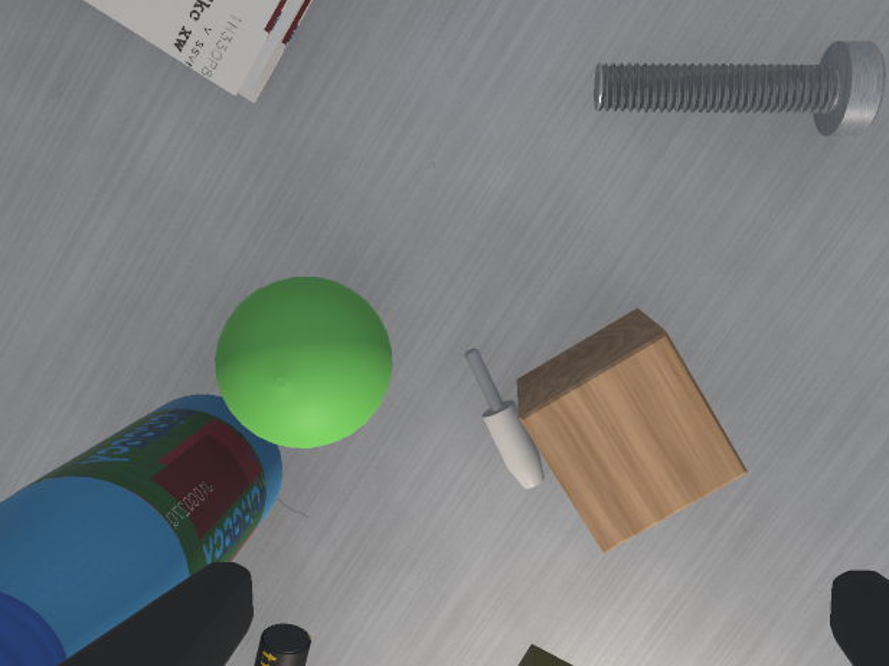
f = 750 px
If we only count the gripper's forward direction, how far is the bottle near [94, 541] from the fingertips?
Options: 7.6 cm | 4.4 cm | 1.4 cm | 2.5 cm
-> 2.5 cm
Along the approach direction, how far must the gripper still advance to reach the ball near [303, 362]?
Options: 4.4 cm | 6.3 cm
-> 6.3 cm
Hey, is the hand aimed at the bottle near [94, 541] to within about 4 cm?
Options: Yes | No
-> No
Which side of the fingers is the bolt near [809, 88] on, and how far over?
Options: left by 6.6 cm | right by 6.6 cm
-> right by 6.6 cm
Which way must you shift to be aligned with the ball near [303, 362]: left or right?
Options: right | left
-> left
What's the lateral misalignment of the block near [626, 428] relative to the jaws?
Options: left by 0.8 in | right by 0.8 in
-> right by 0.8 in
